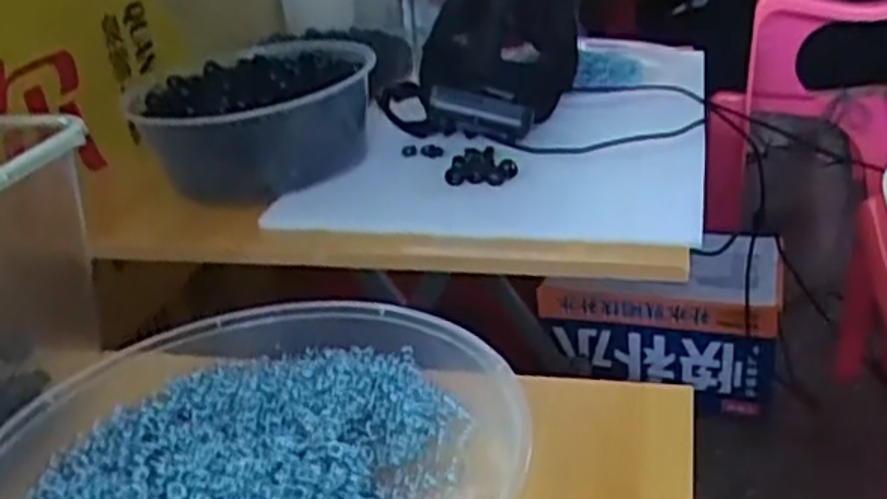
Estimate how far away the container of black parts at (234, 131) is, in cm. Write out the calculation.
Opposite edges: (142, 140), (375, 55)
Actual size ≈ 24.4 cm
Size in the image = √((375 − 142)² + (140 − 55)²) = 248 px
Focal length ≈ 870 px
Depth = focal length × actual size ÷ size in the image = 870 × 24.4 ÷ 248 = 85.6 cm
